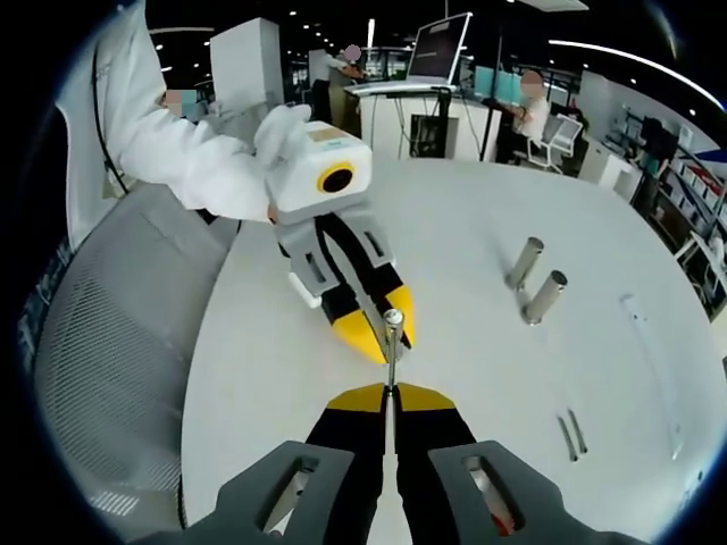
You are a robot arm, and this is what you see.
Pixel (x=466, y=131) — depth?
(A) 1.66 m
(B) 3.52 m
(A) 1.66 m
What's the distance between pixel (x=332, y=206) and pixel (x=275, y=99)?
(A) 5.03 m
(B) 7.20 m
(A) 5.03 m
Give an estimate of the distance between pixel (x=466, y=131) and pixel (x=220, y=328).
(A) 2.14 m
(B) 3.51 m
(A) 2.14 m
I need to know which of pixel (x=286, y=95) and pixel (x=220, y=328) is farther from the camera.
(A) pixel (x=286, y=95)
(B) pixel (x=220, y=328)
(A) pixel (x=286, y=95)
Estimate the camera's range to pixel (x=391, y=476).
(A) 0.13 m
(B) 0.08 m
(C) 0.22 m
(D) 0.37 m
(A) 0.13 m
